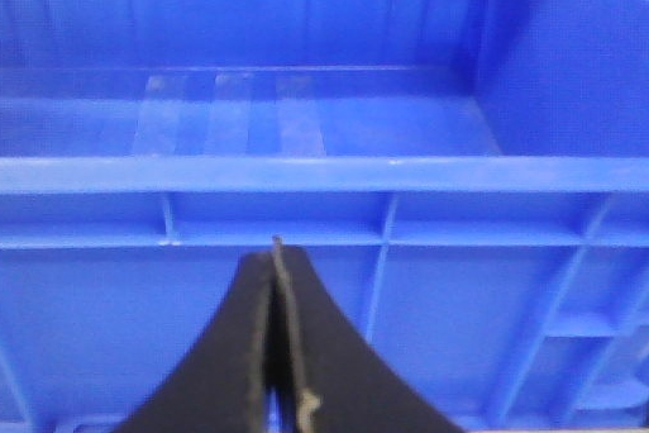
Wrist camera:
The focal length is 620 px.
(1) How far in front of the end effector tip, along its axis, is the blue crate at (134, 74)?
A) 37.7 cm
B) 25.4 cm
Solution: A
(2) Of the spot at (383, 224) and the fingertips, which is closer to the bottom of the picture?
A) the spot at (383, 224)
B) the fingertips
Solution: B
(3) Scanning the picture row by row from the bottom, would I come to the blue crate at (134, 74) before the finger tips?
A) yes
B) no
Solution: B
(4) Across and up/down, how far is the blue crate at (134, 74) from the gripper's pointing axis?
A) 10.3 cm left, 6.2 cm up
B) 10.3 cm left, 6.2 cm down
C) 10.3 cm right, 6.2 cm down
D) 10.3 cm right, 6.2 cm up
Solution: B
